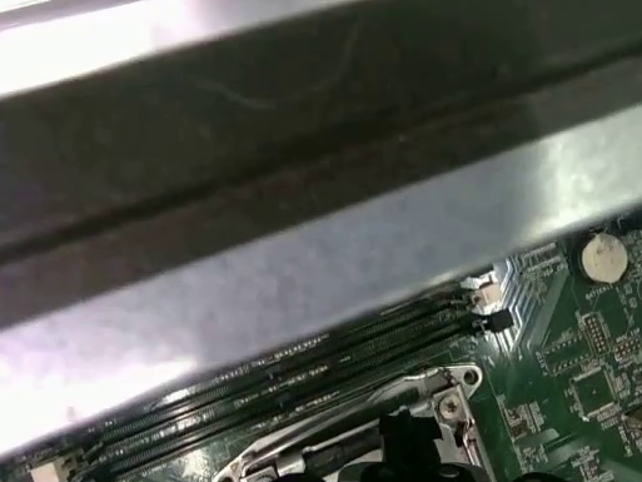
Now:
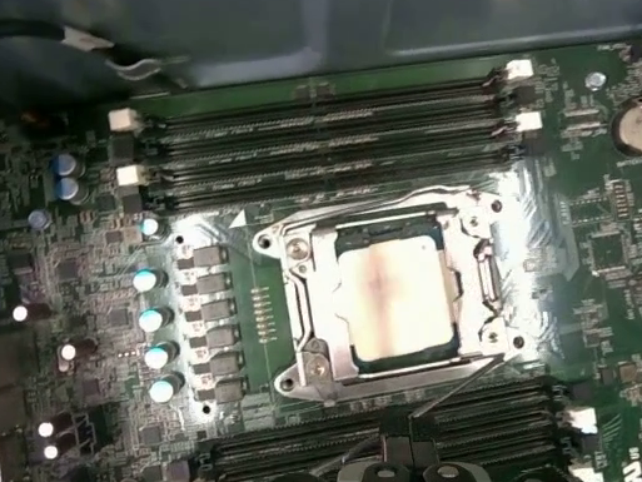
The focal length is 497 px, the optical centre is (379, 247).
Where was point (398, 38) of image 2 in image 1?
hidden
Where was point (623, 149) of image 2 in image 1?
[589, 282]
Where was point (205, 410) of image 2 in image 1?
out of view
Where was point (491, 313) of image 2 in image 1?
out of view
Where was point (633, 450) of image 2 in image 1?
out of view
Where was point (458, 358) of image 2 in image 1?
out of view
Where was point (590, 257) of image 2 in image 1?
[576, 403]
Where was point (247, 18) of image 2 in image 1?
hidden
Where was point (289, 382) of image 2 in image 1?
out of view
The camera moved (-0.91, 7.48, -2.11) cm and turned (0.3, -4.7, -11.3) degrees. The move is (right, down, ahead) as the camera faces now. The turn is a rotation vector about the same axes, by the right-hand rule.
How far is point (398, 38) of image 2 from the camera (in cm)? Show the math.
Match in image 1: hidden, so can't triangulate
Depth by eye ≈ 18.5 cm
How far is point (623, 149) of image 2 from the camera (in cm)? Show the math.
Match in image 1: (589, 282)
Lens distortion: small
Corrected for the turn = (589, 282) rotated by (-0.3, 4.7, 11.3) degrees = (627, 332)
Disparity in y = 332 - 149 = 183 px
Pixels from centre = 332 - 247 = 85 px
Depth = (focal length * move down - pixels from centre * move ahead) / disparity = (497 * 7.48 - 85 * (-2.11)) / 183 = (3717.56 - (-179.35)) / 183 = 3896.91 / 183 = 21.3 cm
